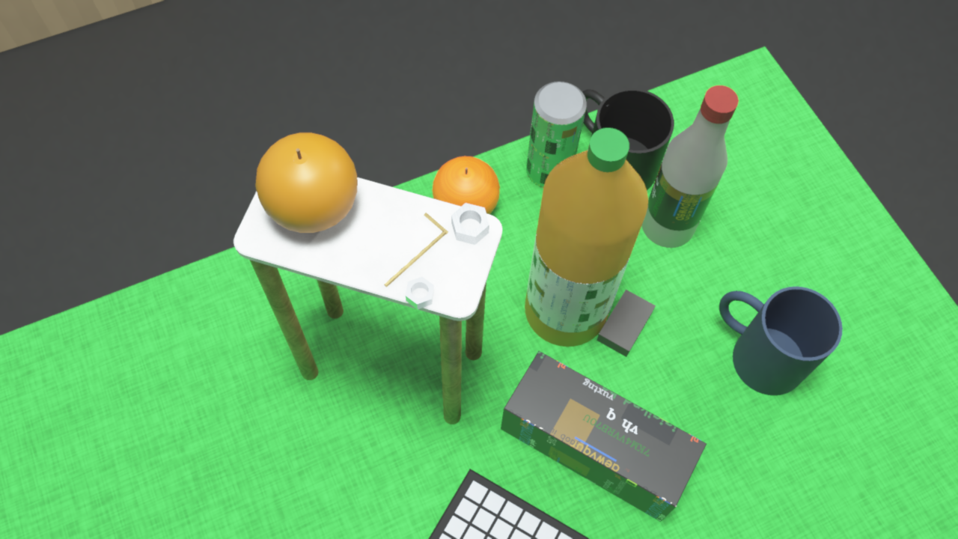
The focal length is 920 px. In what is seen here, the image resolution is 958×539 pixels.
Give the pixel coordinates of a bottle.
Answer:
[584, 240]

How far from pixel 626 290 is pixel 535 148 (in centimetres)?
17.8

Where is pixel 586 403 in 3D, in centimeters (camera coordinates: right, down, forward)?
(10.0, 12.5, 86.1)

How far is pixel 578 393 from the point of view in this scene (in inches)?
34.05

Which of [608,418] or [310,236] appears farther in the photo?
[608,418]

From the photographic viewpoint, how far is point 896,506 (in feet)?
2.935

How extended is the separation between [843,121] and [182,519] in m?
1.493

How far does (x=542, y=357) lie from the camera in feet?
2.887

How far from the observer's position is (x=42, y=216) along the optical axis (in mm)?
1708

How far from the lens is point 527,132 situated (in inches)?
71.33

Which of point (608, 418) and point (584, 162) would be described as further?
point (608, 418)

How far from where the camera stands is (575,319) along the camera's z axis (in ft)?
2.930

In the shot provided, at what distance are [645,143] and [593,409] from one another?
35.2 cm

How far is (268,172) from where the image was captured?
2.124 feet

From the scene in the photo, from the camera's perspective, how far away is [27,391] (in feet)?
3.041

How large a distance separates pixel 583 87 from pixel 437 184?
0.958m

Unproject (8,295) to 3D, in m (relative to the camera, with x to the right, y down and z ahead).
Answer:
(-0.835, 0.046, 1.637)

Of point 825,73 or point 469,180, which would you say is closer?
point 469,180
